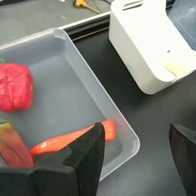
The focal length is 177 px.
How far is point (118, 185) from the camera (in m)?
0.308
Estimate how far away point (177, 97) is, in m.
0.399
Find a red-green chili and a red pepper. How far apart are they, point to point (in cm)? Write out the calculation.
Red-green chili: pixel (6, 143), depth ≈ 25.9 cm
Red pepper: pixel (7, 86), depth ≈ 26.3 cm
Gap across the image ≈ 8.6 cm
Depth gap = 26.3 - 25.9 = 0.4 cm
Total distance = sqrt(gap across the image^2 + depth gap^2) = sqrt(8.6^2 + 0.4^2) = 8.6 cm
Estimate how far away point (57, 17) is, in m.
1.471
